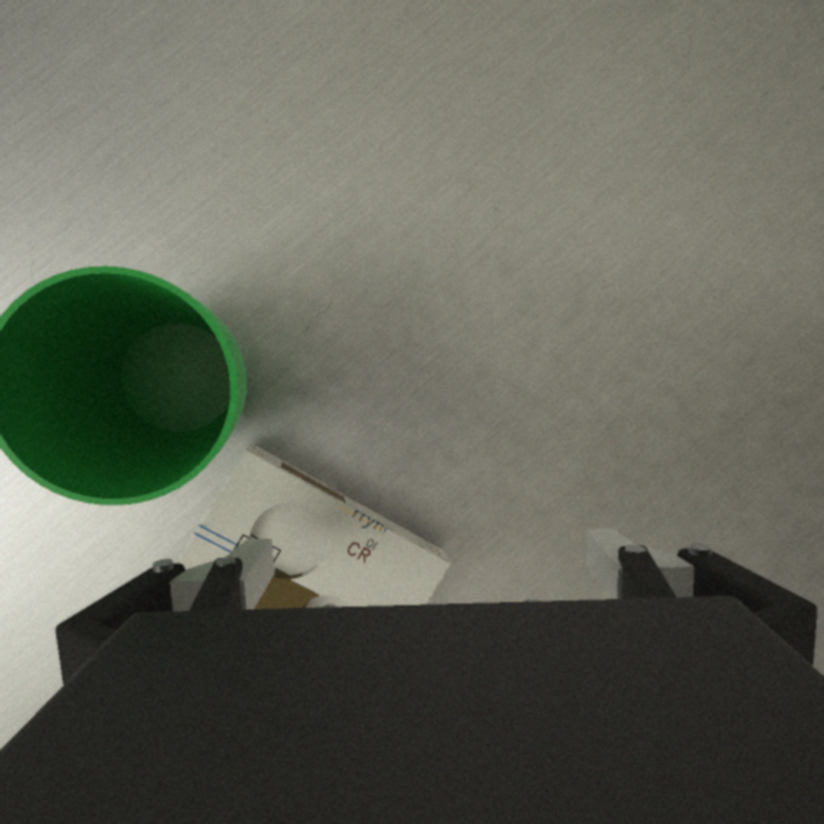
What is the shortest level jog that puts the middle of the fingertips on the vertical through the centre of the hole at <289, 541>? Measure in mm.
38 millimeters
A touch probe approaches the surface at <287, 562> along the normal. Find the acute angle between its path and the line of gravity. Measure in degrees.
0°
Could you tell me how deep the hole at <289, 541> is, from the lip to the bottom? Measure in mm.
4 millimeters
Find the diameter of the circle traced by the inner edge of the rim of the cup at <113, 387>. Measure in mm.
46 millimeters
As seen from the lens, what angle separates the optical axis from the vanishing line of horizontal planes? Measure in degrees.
78°
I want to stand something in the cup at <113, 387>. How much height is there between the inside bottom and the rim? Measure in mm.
65 millimeters
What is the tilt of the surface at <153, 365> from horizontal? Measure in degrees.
0°
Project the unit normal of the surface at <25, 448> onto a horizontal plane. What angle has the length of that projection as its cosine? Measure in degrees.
0°
